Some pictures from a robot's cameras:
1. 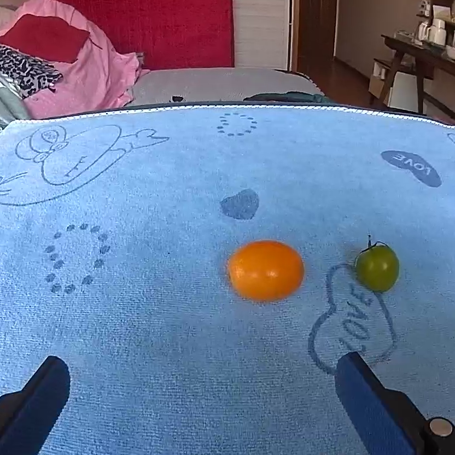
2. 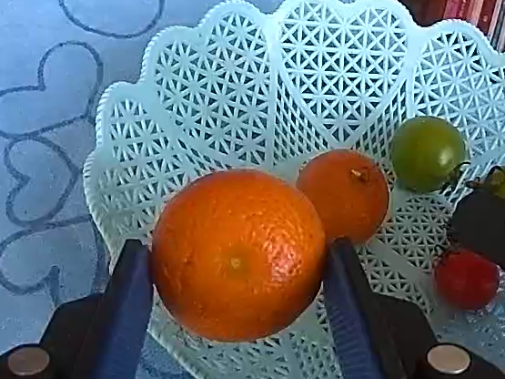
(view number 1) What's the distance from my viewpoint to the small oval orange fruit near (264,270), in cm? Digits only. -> 18.5
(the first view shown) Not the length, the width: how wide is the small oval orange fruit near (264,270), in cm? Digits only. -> 4.4
